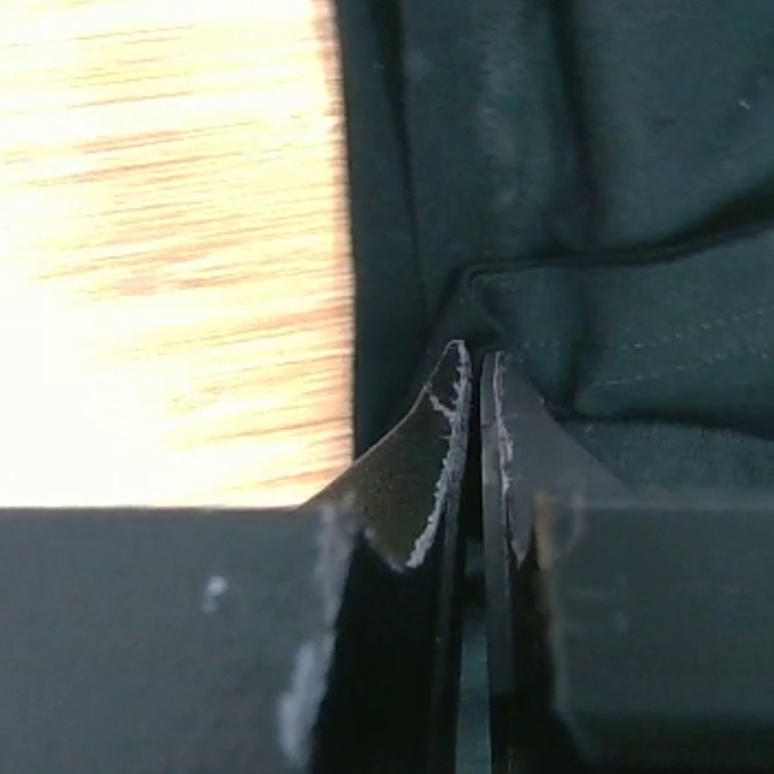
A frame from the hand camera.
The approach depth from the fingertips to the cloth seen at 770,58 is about 2.1 inches.
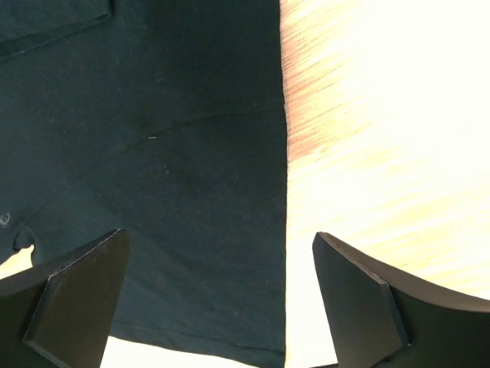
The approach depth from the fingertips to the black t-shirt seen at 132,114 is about 3.3 inches.
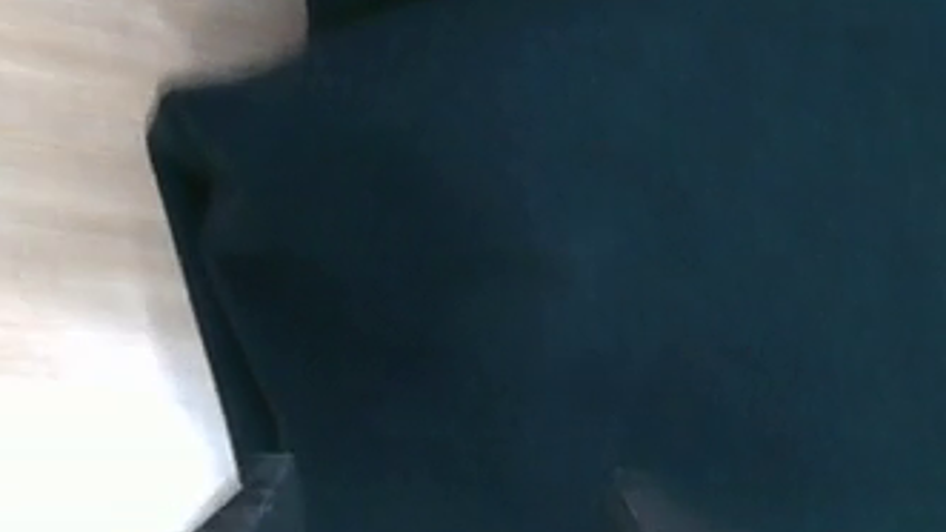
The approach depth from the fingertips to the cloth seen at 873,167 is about 2.8 inches.
